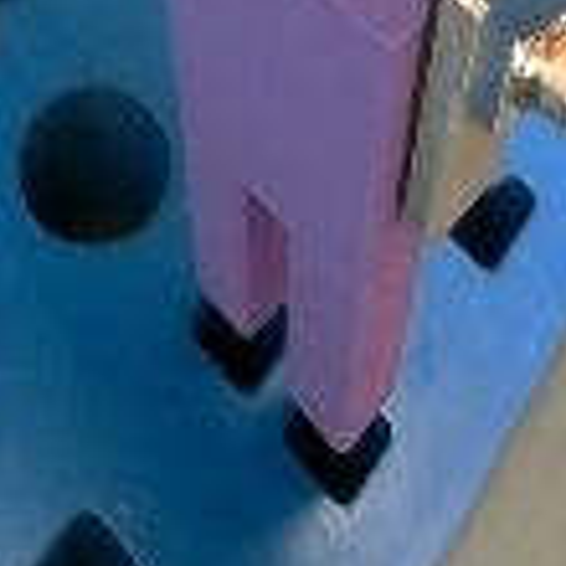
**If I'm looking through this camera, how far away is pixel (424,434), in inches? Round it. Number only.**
8

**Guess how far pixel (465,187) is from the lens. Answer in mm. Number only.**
132

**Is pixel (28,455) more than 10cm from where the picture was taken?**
Yes

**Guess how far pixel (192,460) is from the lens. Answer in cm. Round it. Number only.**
20

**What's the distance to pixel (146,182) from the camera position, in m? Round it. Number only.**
0.26

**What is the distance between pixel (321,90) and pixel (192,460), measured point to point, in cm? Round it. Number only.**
10

